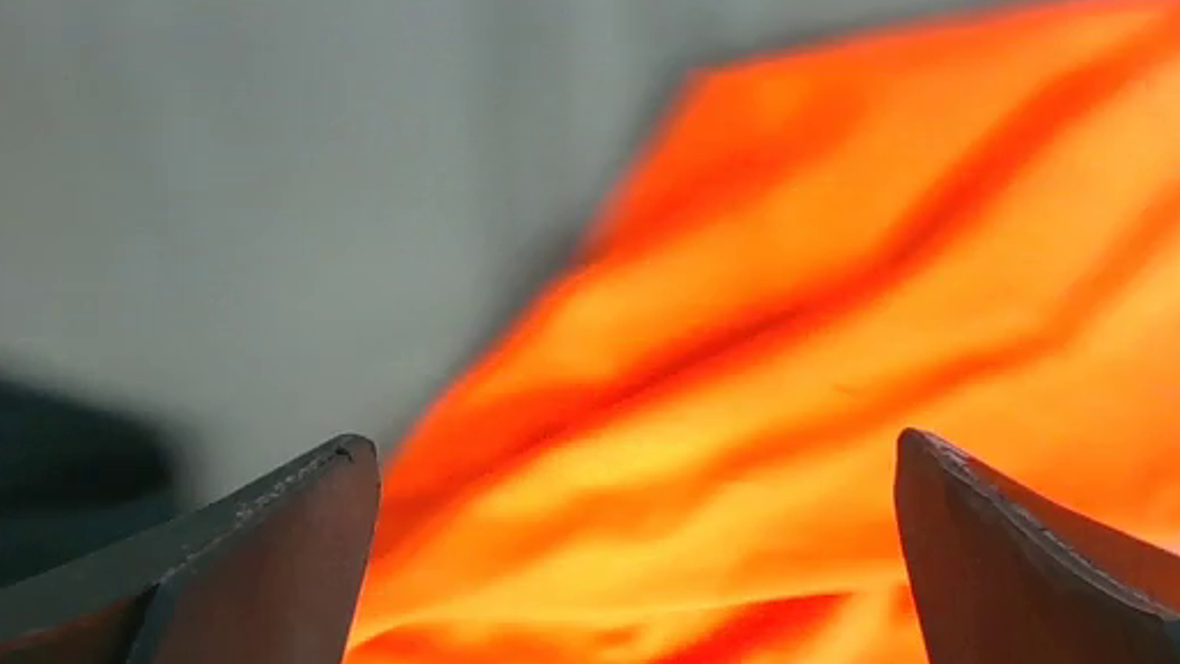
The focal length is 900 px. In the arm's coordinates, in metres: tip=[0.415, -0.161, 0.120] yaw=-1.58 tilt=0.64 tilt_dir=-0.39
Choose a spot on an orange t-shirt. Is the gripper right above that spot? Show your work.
Orange t-shirt: at (1043, 235)
Going straight down, the gripper lands at: (540, 316)
Gap right in the image ≈ 0.142 m
Gap up in the image ≈ 0.016 m
Image right, in the arm's axes = (cos(yaw), sin(yaw)) = (cos(-1.58), sin(-1.58)) = (-0.009, -1.000)
Image up, in the arm's axes = (-sin(yaw), cos(yaw)) = (1.000, -0.009)
Move = gap right × image right + gap up × image up = 0.142 × (-0.009, -1.000) + 0.016 × (1.000, -0.009) = (0.015, -0.142) m
Goal = tip + move = (0.415, -0.161) + (0.015, -0.142) = (0.430, -0.303) m
Length of the move = √(0.015² + (-0.142)²) = 0.143 m
Lined up (within 0.02 m)? 0.143 ≥ 0.02, so no
